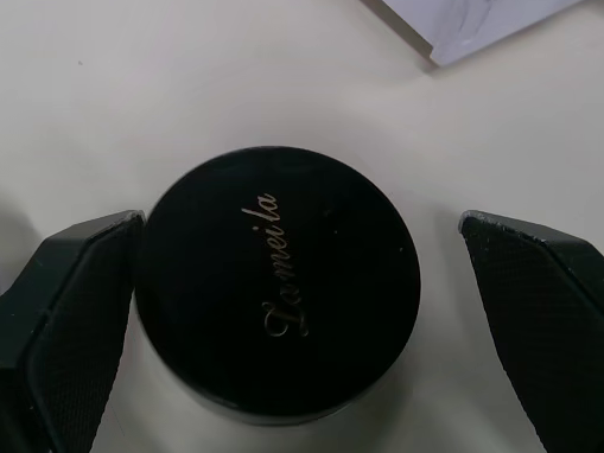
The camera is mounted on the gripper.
Input: What does the black compact measure across? (in mm) A rough figure will do. Answer in a sentence.
Output: The real width of the black compact is roughly 53 mm.
